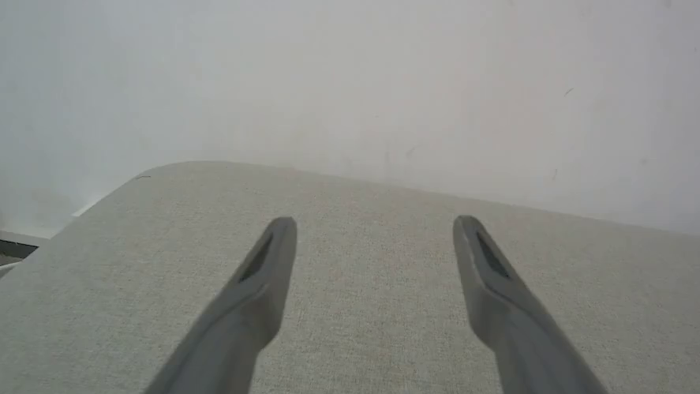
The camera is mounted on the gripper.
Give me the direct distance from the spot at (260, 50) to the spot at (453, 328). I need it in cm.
45 centimeters.

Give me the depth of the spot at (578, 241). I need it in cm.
37 centimeters.

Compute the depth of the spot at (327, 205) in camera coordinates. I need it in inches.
16 inches.

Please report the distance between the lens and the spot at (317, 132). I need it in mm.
597 millimeters.

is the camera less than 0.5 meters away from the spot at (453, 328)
Yes.

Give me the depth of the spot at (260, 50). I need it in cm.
54 centimeters.

